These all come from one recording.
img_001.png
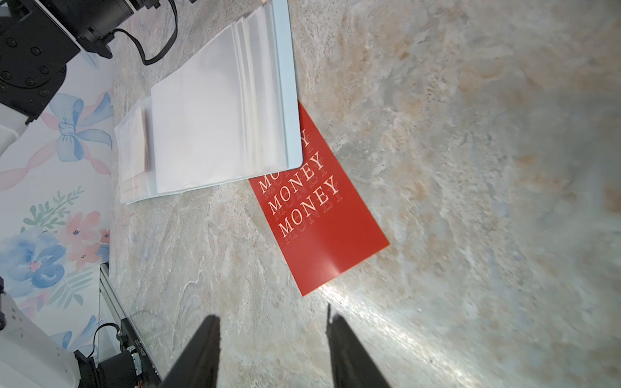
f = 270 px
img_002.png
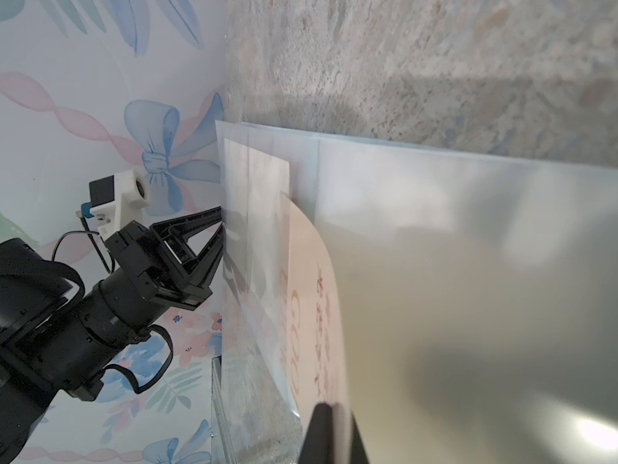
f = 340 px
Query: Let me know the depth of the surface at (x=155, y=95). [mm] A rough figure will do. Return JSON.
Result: {"result_mm": 430}
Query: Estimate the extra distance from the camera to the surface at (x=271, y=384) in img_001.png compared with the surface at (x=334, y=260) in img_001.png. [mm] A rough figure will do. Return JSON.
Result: {"result_mm": 56}
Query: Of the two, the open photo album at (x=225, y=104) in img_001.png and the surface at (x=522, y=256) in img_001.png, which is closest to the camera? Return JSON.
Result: {"result": "surface at (x=522, y=256) in img_001.png"}
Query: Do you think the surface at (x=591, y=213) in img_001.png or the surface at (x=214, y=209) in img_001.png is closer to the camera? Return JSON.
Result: {"result": "surface at (x=591, y=213) in img_001.png"}
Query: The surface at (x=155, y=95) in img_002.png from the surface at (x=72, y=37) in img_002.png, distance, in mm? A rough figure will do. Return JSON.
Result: {"result_mm": 89}
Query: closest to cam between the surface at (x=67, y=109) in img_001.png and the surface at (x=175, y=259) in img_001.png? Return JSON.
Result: {"result": "surface at (x=175, y=259) in img_001.png"}
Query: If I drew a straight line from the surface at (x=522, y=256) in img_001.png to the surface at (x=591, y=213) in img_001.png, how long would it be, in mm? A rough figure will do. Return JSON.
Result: {"result_mm": 31}
